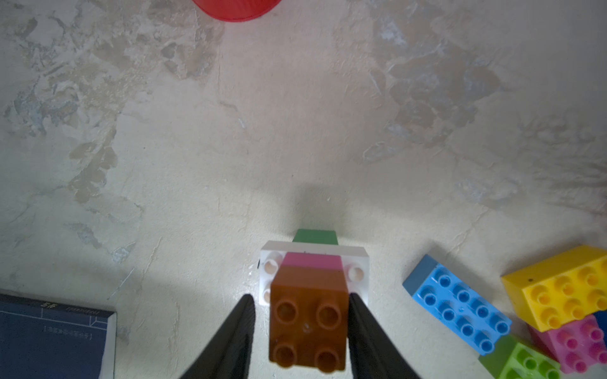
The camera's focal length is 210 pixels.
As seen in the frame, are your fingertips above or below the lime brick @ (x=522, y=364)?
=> above
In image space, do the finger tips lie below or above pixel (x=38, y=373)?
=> above
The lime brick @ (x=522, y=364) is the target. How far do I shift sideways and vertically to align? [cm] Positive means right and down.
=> [15.6, 8.3]
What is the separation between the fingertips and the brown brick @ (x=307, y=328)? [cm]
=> 1.2
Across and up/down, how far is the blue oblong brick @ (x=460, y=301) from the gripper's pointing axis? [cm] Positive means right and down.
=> [11.3, 4.8]
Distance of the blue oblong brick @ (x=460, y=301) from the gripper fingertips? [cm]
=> 13.0
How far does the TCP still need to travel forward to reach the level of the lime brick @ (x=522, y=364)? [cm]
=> 2.1
